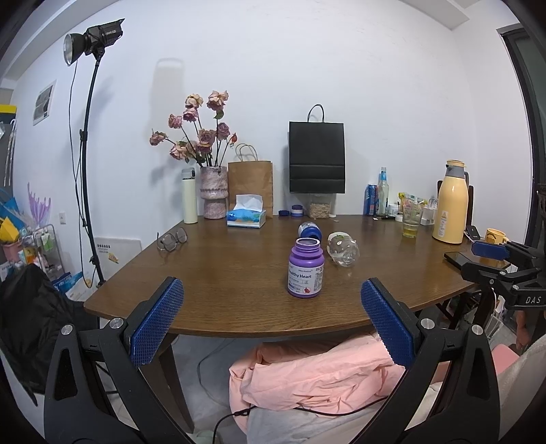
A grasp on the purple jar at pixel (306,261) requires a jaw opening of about 5.9 centimetres.
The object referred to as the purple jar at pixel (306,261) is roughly 10.6 centimetres long.
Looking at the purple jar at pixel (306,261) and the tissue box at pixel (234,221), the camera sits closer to the purple jar.
